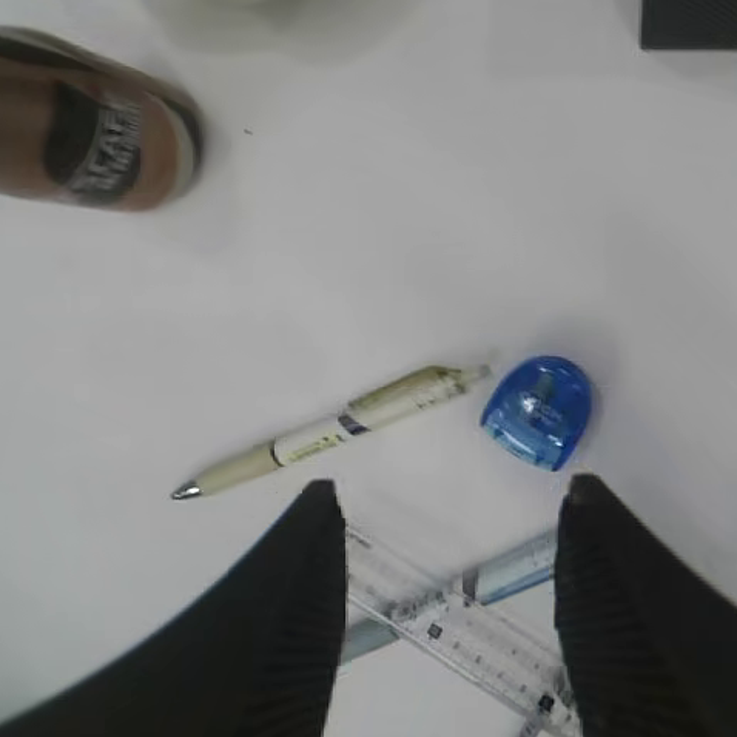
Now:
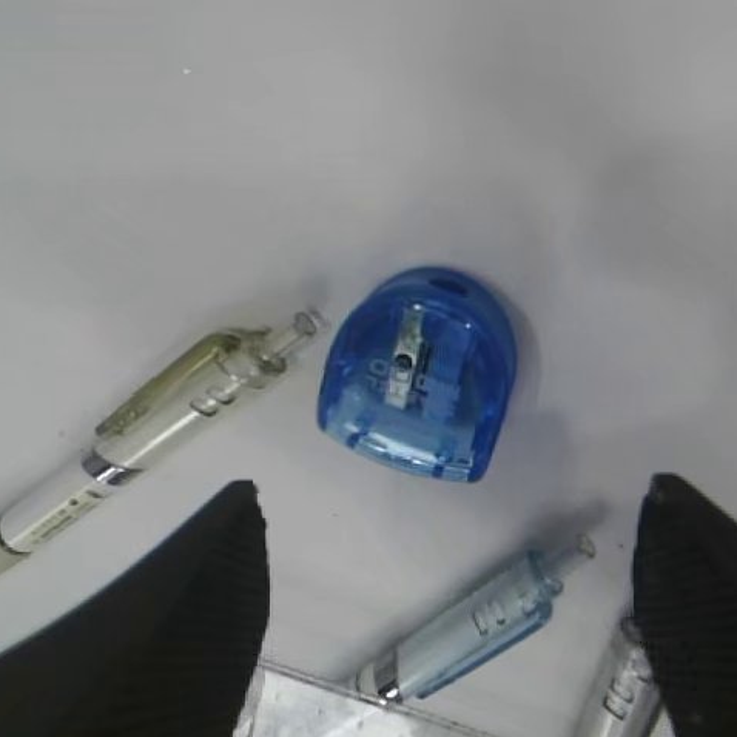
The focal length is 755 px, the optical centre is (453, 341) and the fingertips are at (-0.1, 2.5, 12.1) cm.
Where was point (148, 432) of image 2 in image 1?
[382, 410]
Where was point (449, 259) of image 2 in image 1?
[567, 356]
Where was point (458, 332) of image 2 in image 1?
[568, 387]
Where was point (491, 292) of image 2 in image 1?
[585, 375]
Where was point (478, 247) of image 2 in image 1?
[583, 351]
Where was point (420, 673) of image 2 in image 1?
[490, 586]
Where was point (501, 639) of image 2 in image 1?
[543, 572]
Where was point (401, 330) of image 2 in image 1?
[539, 380]
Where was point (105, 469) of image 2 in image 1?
[350, 424]
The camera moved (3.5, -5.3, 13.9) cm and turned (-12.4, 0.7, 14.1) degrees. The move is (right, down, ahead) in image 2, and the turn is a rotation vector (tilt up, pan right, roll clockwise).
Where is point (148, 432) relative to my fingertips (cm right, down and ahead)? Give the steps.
In image 1: (382, 410)
Lens distortion: small
Corrected for the turn = (382, 410) rotated by (12.4, -0.7, -14.1) degrees = (372, 264)
Parallax in x = 372 - 148 = 224 px
Pixels from centre = 372 - 453 = -81 px
Depth = (focal length * move right - pixels from centre * move ahead) / parallax = (755 * 3.5 - (-81) * 13.9) / 224 = (2642.5 - (-1125.9)) / 224 = 3768.4 / 224 = 16.8 cm
Right of the camera = (x - centre x) * depth / focal length = (148 - 453) * 16.8 / 755 = -6.8 cm
Down from the camera = (y - centre y) * depth / focal length = (432 - 341) * 16.8 / 755 = 2.0 cm
From the fingertips = (right, down, depth) - fingertips = (-6.8, 2.0, 16.8) - (-0.1, 2.5, 12.1) = (-6.7, -0.5, 4.7) cm
If I closed now, would that point be between the fingertips? no
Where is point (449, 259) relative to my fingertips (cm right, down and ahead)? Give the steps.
In image 1: (567, 356)
Lens distortion: small
Corrected for the turn = (567, 356) rotated by (12.4, -0.7, -14.1) degrees = (540, 164)
Parallax in y = 164 - 259 = -95 px
Pixels from centre = 164 - 341 = -177 px
Depth = (focal length * move down - pixels from centre * move ahead) / parallax = (755 * (-5.3) - (-177) * 13.9) / (-95) = (-4001.5 - (-2460.3)) / (-95) = -1541.2 / (-95) = 16.2 cm
Right of the camera = (x - centre x) * depth / focal length = (449 - 453) * 16.2 / 755 = -0.1 cm
Down from the camera = (y - centre y) * depth / focal length = (259 - 341) * 16.2 / 755 = -1.8 cm
From the fingertips = (right, down, depth) - fingertips = (-0.1, -1.8, 16.2) - (-0.1, 2.5, 12.1) = (0.0, -4.3, 4.1) cm
If I closed now, would that point be between the fingertips? no
